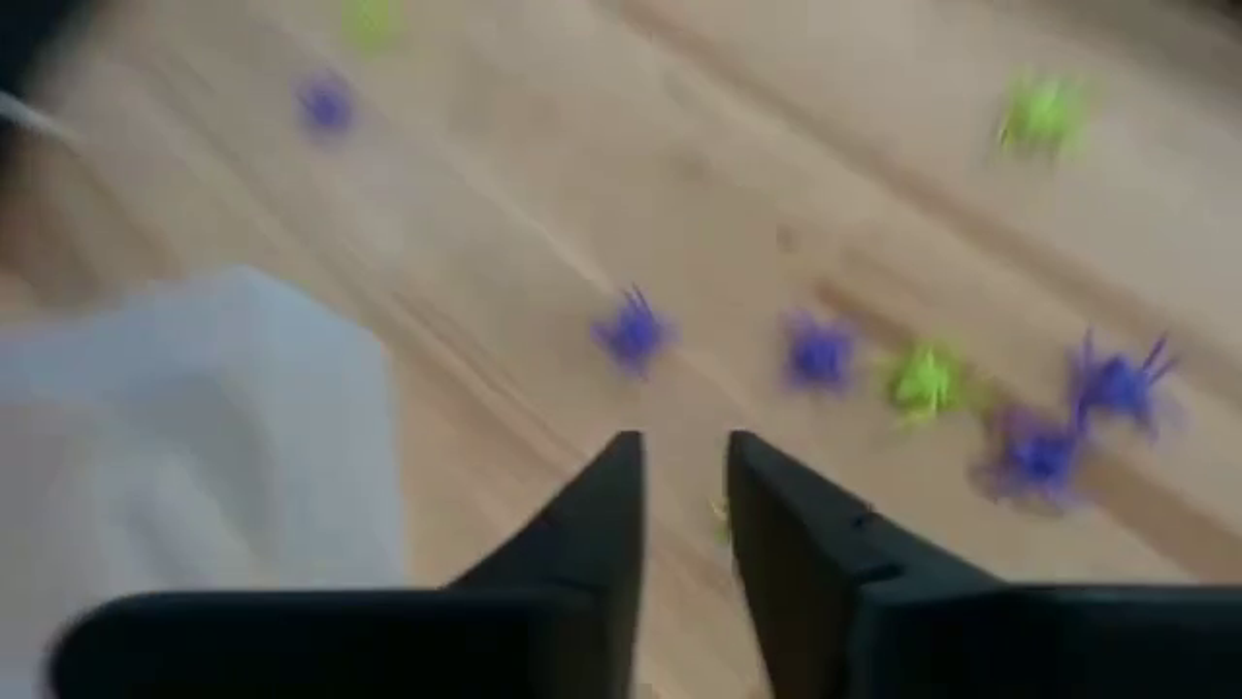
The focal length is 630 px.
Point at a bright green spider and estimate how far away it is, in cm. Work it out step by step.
Position in the image: (1045, 113)
Opposite edges: (1039, 149), (1047, 77)
Size in the image = sqrt((1047 - 1039)^2 + (149 - 77)^2) = 72 px
Actual size ≈ 2.4 cm
Depth = focal length * actual size / size in the image = 630 * 2.4 / 72 = 21.0 cm
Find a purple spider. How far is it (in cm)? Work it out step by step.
Position in the image: (635, 332)
Opposite edges: (613, 356), (655, 313)
Size in the image = sqrt((655 - 613)^2 + (356 - 313)^2) = 60 px
Actual size ≈ 2.2 cm
Depth = focal length * actual size / size in the image = 630 * 2.2 / 60 = 23.1 cm
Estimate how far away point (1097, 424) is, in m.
0.183
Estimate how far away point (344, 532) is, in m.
0.246
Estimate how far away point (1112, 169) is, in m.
0.192
